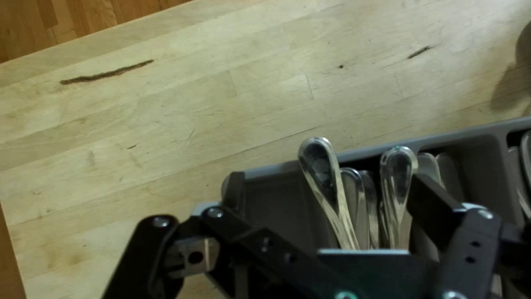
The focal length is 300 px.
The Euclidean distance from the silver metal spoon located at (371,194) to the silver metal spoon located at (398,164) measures 3 cm.
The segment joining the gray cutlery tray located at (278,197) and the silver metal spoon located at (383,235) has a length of 8 cm.
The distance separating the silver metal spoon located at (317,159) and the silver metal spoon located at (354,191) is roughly 3 cm.
